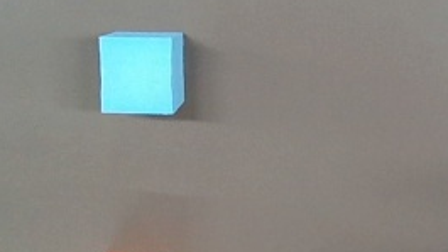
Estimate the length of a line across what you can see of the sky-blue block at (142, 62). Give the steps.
Physical size ≈ 6.5 cm
Opposite edges: (142, 32), (142, 114)
Size in the image = 114 − 32 = 82 px
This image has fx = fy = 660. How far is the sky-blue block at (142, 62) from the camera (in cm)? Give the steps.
Depth = focal length × physical size / size in the image = 660 × 6.5 / 82 = 52.3 cm
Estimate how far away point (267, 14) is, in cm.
57.4
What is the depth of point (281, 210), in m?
0.620
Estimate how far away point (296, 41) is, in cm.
58.1
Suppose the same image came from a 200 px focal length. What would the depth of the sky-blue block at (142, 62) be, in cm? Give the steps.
Depth = focal length × physical size / size in the image = 200 × 6.5 / 82 = 15.9 cm
